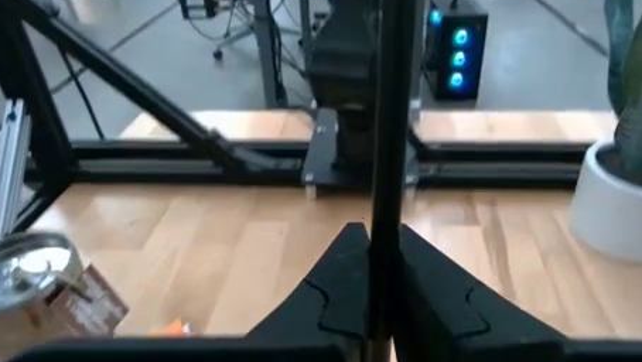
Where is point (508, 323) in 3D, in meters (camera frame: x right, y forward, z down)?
(0.025, 0.062, 0.019)

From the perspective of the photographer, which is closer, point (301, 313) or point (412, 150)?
point (301, 313)

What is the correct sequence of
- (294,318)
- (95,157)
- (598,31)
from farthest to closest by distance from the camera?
1. (598,31)
2. (95,157)
3. (294,318)

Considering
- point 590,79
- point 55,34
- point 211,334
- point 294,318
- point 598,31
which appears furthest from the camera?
point 598,31

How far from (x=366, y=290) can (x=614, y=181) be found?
383 mm

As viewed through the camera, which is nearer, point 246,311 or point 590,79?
point 246,311

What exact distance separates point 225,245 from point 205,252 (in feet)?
0.064

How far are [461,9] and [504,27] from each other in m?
1.451

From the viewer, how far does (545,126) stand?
0.594 metres

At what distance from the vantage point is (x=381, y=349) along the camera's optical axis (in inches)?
3.69

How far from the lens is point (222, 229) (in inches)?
18.55

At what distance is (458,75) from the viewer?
242.1 centimetres

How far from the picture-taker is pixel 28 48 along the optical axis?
0.477 meters

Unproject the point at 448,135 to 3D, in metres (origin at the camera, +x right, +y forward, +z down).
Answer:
(0.168, 0.594, -0.061)

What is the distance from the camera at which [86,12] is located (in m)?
4.476

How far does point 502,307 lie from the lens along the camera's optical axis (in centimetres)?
6.6

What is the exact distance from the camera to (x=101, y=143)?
1.934 ft

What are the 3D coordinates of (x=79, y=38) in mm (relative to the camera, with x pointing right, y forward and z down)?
(-239, 457, -142)

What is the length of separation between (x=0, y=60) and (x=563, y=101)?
8.632 ft

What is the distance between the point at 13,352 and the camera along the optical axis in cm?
30.5

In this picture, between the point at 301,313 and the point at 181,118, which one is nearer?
the point at 301,313

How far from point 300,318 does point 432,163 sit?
47.6 centimetres

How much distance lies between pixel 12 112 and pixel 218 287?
0.311m
